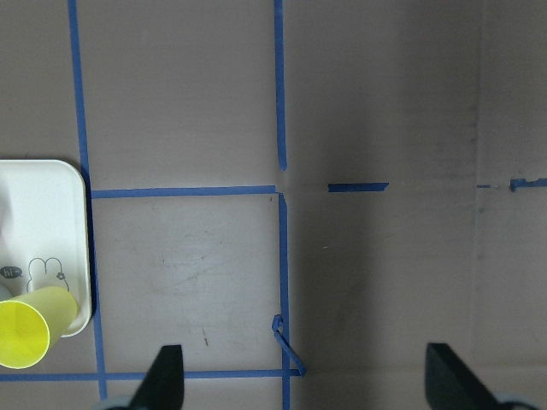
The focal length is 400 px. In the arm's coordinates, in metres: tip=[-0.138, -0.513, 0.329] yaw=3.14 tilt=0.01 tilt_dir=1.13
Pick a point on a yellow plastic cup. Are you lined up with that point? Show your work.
Yellow plastic cup: at (31, 335)
Spot straight below the gripper: (287, 221)
Gap right in the image ≈ -0.307 m
Gap up in the image ≈ -0.128 m
Image right, in the arm's axes = (cos(yaw), sin(yaw)) = (cos(3.14), sin(3.14)) = (-1.000, 0.002)
Image up, in the arm's axes = (-sin(yaw), cos(yaw)) = (-0.002, -1.000)
Move = gap right · image right + gap up · image up = -0.307 · (-1.000, 0.002) + (-0.128) · (-0.002, -1.000) = (0.307, 0.127) m
Target = tip + move = (-0.138, -0.513) + (0.307, 0.127) = (0.169, -0.386) m
Length of the move = √(0.307² + 0.127²) = 0.332 m
Lined up (within 0.02 m)? 0.332 ≥ 0.02, so no
